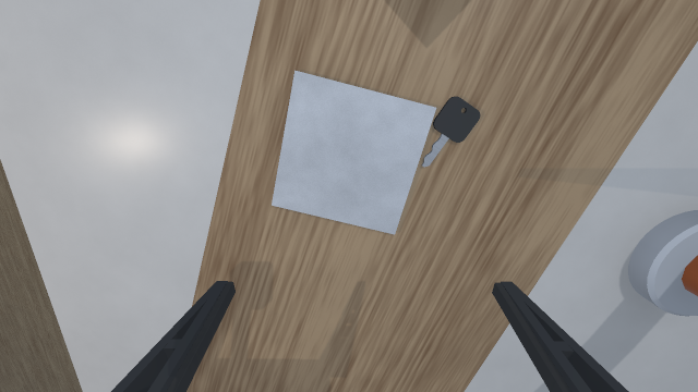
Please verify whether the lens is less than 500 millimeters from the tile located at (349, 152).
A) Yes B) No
A
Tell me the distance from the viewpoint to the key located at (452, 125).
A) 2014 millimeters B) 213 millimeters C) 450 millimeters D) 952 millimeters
B
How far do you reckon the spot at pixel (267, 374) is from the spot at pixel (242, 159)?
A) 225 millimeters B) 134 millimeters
A
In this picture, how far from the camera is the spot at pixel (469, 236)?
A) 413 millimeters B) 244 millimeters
B
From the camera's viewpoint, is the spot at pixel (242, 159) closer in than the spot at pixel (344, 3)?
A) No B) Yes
A
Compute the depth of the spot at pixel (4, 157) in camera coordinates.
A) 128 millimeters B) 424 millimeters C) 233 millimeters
C
